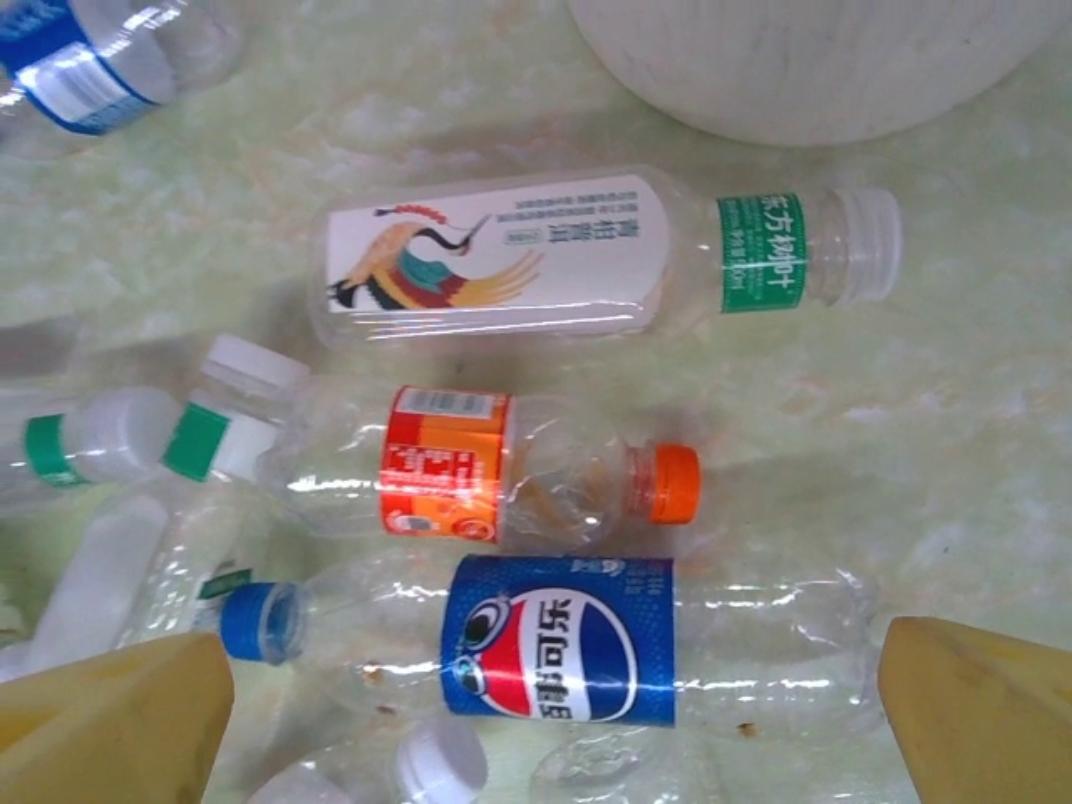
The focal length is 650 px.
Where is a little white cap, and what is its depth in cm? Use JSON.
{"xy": [441, 762], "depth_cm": 22.5}
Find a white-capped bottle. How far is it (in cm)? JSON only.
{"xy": [608, 250], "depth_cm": 21.4}
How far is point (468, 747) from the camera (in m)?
0.235
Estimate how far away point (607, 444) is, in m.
0.240
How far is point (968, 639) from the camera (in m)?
0.081
